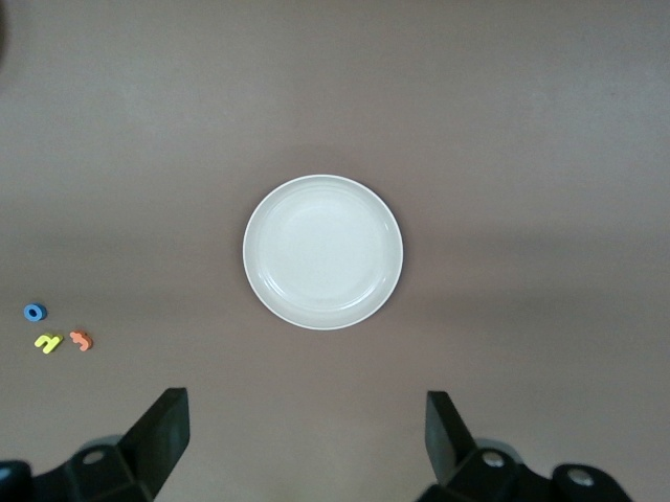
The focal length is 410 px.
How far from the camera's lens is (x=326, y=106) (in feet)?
1.589

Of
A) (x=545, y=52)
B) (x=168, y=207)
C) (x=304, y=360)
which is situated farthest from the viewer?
(x=304, y=360)

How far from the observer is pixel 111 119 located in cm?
49.8

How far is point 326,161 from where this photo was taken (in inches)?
19.67

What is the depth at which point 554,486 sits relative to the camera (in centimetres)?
9.7

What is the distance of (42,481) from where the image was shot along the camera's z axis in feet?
0.340

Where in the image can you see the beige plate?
(322,251)

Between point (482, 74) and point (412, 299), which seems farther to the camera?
point (412, 299)

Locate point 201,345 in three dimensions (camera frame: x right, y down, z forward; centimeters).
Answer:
(-19.0, 13.0, 56.5)

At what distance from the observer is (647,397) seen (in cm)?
55.2

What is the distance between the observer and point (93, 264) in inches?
21.39

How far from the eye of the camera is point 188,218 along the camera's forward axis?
0.523 m

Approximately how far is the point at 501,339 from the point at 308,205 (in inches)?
12.36

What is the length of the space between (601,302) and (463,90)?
328 mm

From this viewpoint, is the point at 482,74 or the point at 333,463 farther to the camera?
the point at 333,463

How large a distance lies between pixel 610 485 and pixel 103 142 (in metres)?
0.579

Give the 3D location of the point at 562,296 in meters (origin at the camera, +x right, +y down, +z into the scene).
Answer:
(0.294, 0.057, 0.526)

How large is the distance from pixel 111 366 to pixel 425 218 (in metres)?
0.488
